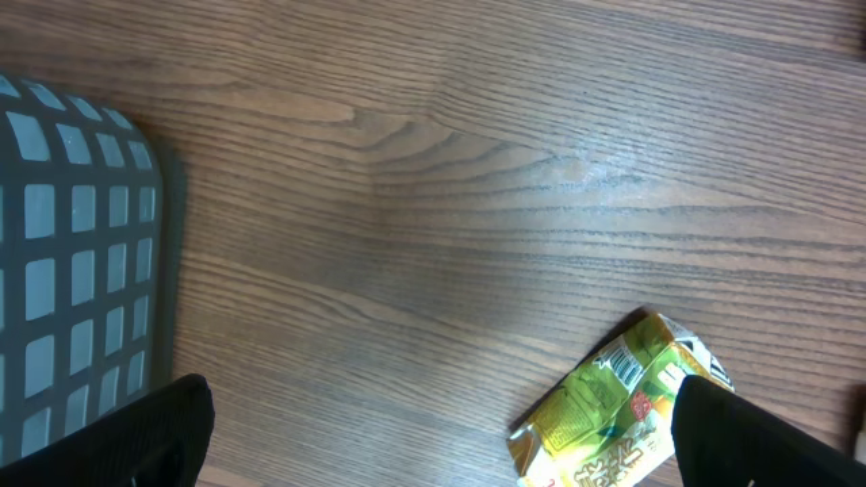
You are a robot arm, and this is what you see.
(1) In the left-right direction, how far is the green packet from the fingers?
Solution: Close to 9 cm right.
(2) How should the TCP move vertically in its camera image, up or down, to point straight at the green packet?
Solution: Camera frame says down.
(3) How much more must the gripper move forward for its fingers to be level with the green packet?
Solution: That'd be 11 cm.
